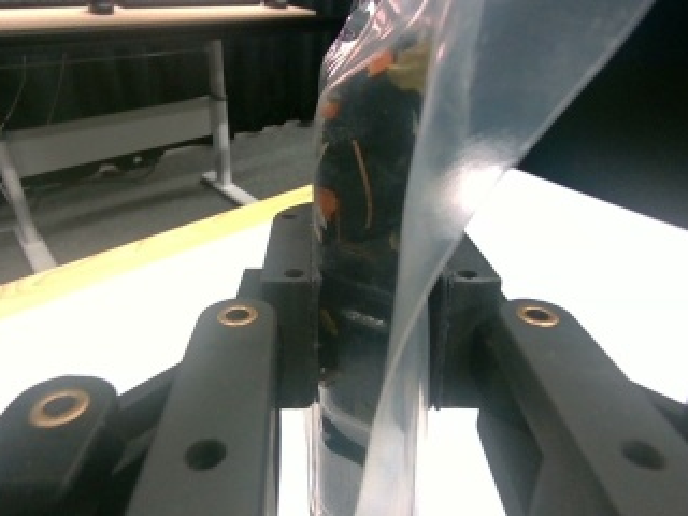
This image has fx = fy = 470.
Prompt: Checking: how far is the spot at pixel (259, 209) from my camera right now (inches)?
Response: 21 in.

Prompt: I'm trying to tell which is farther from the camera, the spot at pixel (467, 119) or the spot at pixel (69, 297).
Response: The spot at pixel (69, 297).

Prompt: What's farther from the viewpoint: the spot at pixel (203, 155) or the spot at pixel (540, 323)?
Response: The spot at pixel (203, 155).

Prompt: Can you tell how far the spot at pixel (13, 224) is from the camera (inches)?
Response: 67 in.

